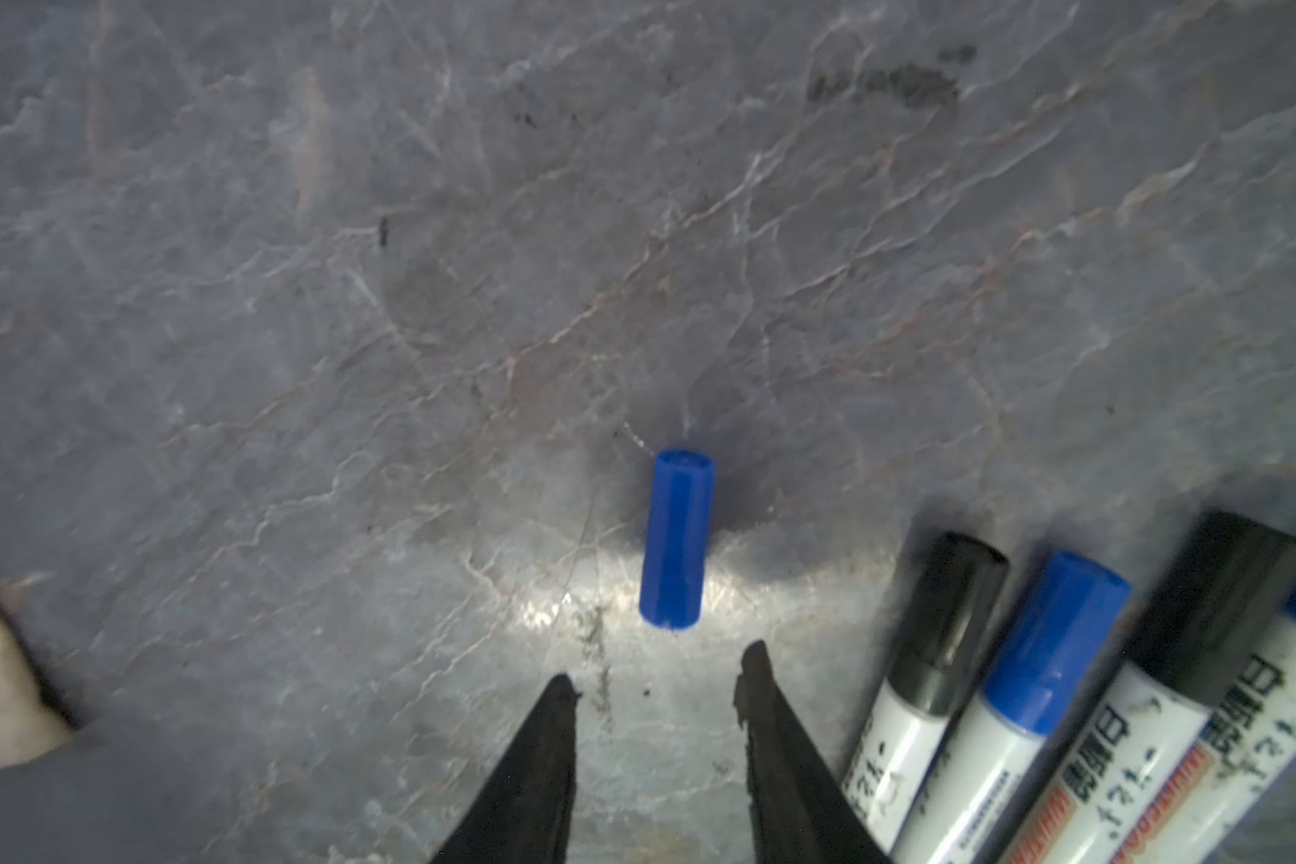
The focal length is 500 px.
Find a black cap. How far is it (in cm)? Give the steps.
Pixel: (946, 617)
Edge pixels: (918, 708), (974, 538)
Size in the image = √((974 - 918)² + (708 - 538)²) = 179 px
Actual size ≈ 3.6 cm
Depth = focal length × actual size / size in the image = 500 × 3.6 / 179 = 10.1 cm
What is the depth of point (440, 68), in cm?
9.7
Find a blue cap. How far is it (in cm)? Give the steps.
Pixel: (1061, 630)
Edge pixels: (1009, 720), (1096, 564)
Size in the image = √((1096 - 1009)² + (720 - 564)²) = 179 px
Actual size ≈ 3.5 cm
Depth = focal length × actual size / size in the image = 500 × 3.5 / 179 = 9.8 cm
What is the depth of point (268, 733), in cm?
14.5
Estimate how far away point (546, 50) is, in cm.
9.4
